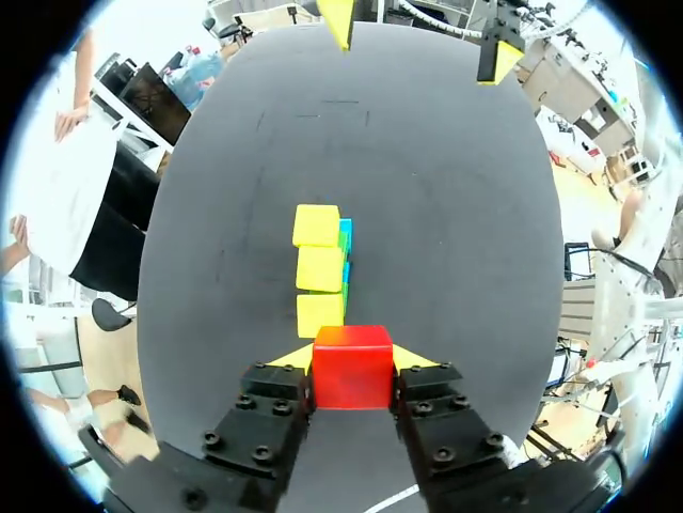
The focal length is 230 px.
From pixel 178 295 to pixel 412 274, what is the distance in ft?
1.017

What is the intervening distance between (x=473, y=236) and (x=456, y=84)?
11.65 inches

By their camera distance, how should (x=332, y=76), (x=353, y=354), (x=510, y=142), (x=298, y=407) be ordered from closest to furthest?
(x=298, y=407) → (x=353, y=354) → (x=510, y=142) → (x=332, y=76)

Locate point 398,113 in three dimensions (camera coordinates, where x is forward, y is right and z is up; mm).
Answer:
(271, 68, 214)

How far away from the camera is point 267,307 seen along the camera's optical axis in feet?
0.788

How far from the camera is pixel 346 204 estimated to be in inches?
9.99

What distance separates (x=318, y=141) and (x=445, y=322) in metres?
0.275

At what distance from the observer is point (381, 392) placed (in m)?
0.082

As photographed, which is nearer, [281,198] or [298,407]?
[298,407]

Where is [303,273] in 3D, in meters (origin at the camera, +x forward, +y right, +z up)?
(0.157, -0.034, -0.008)

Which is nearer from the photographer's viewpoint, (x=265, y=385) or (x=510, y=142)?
(x=265, y=385)

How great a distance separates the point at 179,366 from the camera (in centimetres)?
22.9

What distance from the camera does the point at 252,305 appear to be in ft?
0.789

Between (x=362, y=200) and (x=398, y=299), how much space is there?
12.0 cm

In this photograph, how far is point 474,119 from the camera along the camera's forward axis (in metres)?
0.270

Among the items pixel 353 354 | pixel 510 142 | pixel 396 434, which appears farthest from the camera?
pixel 510 142

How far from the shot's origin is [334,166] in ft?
0.854

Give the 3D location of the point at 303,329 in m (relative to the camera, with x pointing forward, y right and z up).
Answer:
(0.152, -0.034, -0.049)

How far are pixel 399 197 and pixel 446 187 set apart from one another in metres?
0.065

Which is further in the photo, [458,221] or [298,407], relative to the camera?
[458,221]

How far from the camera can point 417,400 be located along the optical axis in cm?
6.4

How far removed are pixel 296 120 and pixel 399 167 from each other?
0.543 feet

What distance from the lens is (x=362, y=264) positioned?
245 millimetres
